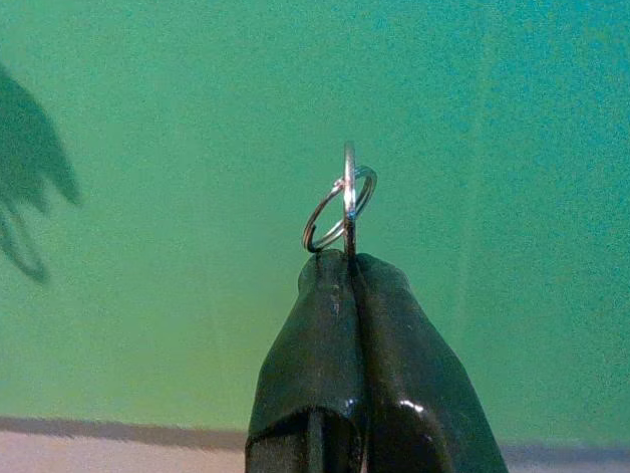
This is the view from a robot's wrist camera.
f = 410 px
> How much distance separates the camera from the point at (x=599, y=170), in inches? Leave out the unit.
7.1
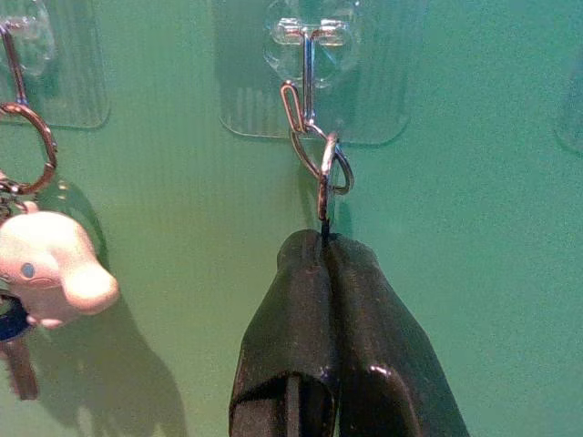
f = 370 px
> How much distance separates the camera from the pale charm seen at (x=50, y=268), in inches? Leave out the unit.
4.9
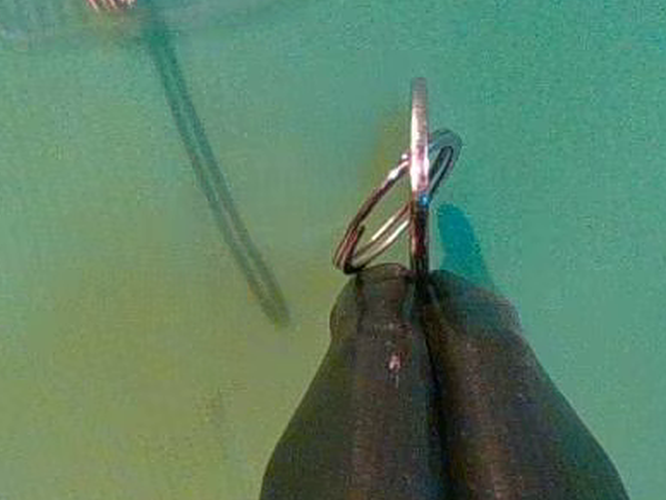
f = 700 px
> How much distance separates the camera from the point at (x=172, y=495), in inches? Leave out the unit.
5.8
